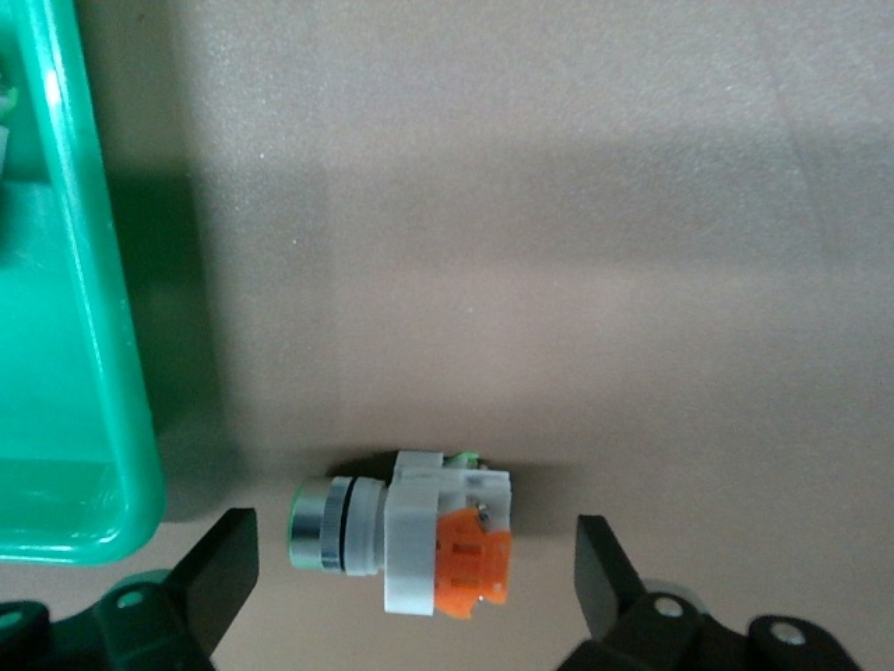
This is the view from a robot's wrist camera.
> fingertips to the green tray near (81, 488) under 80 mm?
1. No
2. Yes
1
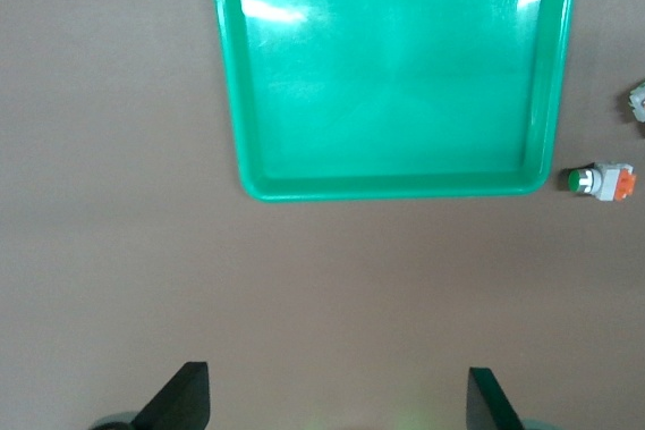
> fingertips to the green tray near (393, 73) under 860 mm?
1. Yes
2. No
1
